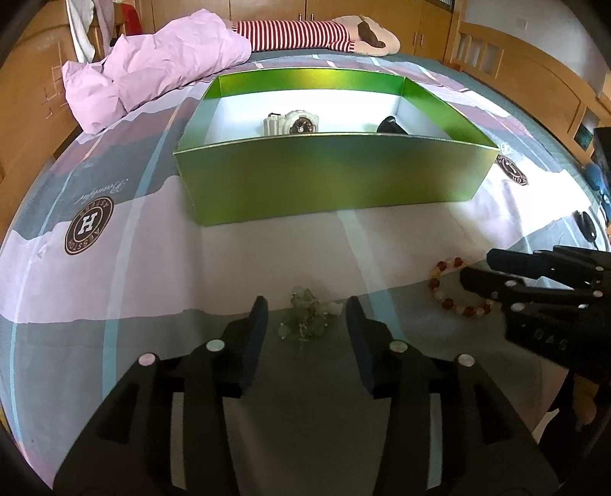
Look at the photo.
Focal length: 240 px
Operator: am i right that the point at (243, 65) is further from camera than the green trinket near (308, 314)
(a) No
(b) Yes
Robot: (b)
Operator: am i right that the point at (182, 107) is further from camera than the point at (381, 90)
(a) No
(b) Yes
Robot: (b)
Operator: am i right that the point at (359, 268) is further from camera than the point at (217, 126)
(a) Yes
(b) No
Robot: (b)
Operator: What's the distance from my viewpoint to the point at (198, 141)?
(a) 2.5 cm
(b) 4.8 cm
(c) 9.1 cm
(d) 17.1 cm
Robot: (d)
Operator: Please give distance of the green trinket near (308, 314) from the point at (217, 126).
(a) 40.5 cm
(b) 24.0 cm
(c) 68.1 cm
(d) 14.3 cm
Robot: (b)
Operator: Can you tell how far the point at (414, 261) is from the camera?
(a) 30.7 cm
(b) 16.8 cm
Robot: (b)
